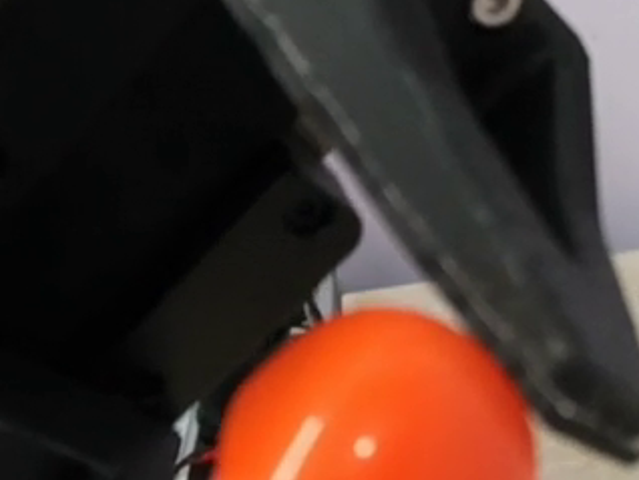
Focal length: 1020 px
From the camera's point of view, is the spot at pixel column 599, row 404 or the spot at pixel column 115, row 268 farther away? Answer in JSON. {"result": "spot at pixel column 115, row 268"}
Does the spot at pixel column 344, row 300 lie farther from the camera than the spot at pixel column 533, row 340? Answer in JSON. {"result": true}
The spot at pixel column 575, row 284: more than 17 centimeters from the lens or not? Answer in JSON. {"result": false}
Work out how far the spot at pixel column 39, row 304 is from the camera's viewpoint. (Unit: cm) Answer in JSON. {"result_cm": 15}
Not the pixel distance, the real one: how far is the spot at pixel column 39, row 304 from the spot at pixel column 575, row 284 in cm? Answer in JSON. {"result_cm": 9}
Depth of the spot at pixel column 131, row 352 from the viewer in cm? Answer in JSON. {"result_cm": 16}
